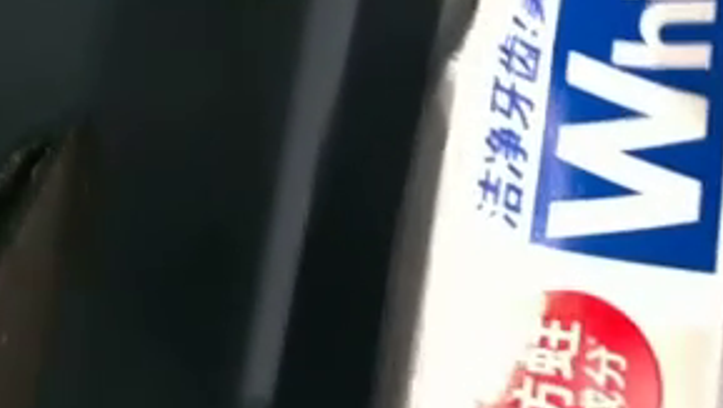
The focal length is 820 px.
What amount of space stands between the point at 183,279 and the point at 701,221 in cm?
8.2

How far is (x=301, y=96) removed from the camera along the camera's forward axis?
0.477 feet

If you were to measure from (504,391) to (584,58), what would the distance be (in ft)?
0.142

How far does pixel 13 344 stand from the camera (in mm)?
96

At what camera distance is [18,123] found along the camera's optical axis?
0.465 ft

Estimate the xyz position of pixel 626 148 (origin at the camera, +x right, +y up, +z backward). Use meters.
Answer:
(0.033, 0.007, -0.103)

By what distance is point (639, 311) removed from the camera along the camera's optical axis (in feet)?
0.323

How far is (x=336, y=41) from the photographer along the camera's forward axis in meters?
0.148

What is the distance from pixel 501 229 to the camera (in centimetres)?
10.0

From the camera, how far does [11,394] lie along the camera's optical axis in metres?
0.096

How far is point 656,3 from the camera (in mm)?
106

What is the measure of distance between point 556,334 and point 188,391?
6.5 centimetres

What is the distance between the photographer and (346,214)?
143 millimetres

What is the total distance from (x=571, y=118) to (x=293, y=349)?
0.202ft

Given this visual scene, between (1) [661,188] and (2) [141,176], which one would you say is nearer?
(1) [661,188]

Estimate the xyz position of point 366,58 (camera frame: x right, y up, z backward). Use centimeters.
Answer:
(0.1, 2.6, -14.8)

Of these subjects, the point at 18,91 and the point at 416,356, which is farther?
the point at 18,91

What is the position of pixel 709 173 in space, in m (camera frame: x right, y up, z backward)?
(0.043, 0.004, -0.102)

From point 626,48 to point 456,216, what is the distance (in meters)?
0.032
